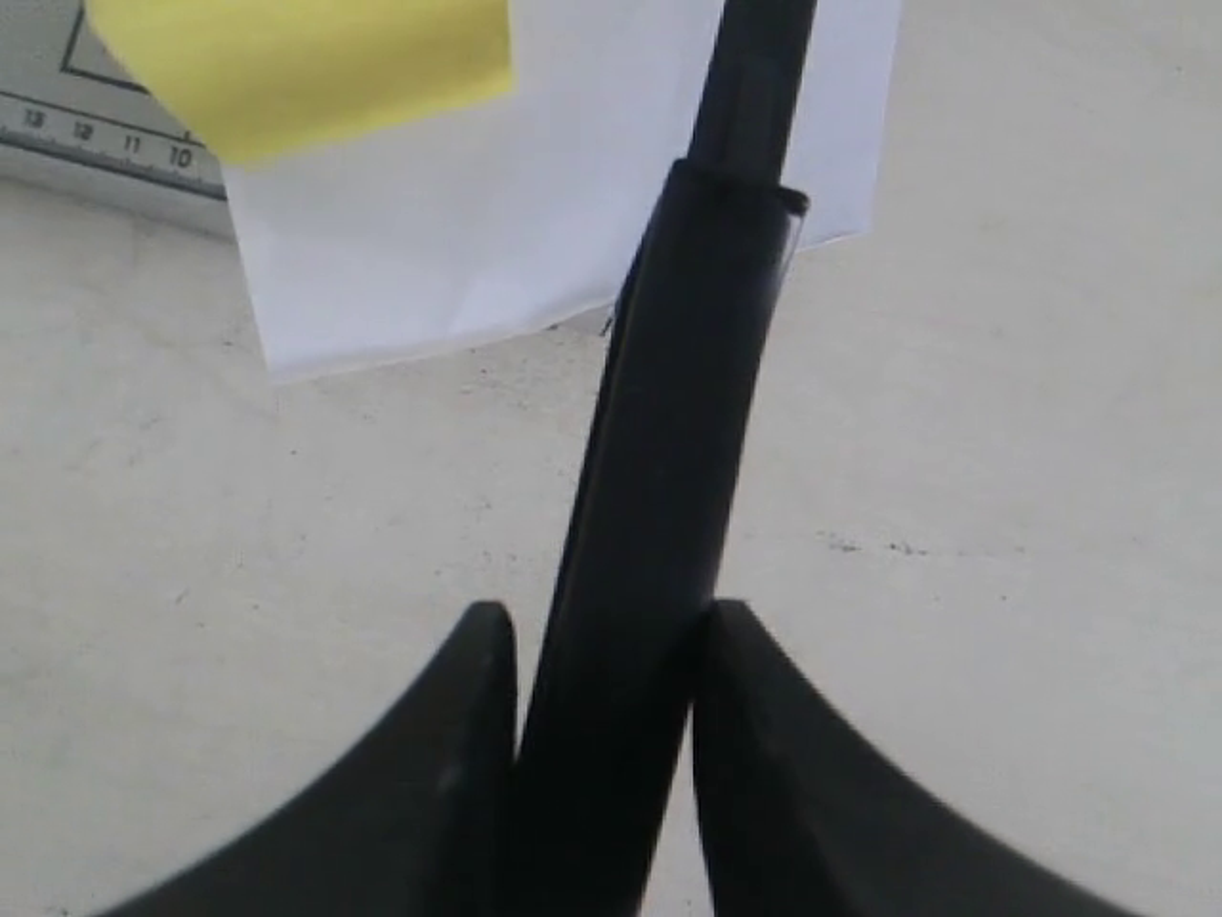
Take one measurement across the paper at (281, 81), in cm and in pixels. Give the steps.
Actual size ≈ 7.0 cm
Edge pixels: (142, 81), (510, 81)
Size in pixels = 510 − 142 = 368 px
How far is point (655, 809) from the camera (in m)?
0.108
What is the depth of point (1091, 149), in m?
0.244
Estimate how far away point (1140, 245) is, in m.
0.243
